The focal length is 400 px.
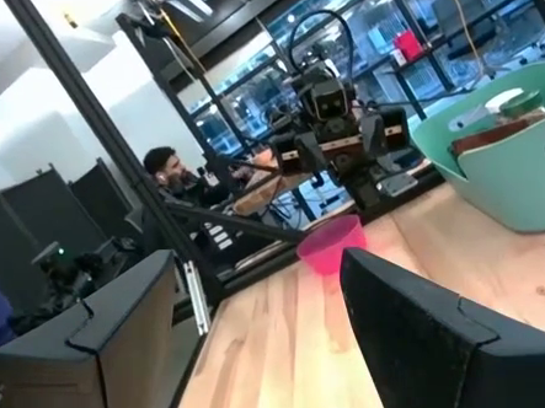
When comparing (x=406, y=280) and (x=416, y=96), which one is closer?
(x=406, y=280)

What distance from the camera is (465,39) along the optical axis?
396.3 centimetres

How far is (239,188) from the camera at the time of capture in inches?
80.49

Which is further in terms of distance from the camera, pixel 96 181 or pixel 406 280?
pixel 96 181

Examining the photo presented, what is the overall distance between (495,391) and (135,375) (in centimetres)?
5.8

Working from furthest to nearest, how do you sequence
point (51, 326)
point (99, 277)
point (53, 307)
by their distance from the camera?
point (99, 277), point (53, 307), point (51, 326)

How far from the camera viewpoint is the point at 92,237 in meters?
3.33

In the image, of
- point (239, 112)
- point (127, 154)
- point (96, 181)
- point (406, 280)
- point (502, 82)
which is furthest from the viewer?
point (239, 112)

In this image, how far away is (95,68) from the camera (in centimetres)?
304.3

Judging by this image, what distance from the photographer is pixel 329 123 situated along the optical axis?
1.956ft

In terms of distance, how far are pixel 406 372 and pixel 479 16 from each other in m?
4.64

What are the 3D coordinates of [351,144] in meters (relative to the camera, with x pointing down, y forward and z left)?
(-0.086, 0.590, -0.111)

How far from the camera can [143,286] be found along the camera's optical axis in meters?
0.08

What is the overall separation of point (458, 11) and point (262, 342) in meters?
4.26

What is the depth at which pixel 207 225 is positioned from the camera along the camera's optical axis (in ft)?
2.75

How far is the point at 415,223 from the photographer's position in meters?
0.66

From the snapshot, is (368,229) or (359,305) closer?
(359,305)

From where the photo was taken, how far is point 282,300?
0.67 metres

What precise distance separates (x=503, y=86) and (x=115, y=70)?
3005mm

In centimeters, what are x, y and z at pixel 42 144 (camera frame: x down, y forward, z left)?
(-55.1, 347.1, 212.1)

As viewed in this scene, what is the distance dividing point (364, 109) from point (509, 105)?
181mm

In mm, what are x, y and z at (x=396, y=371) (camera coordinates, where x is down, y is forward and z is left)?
(34, 83, -25)

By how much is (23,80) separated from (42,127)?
44.4cm
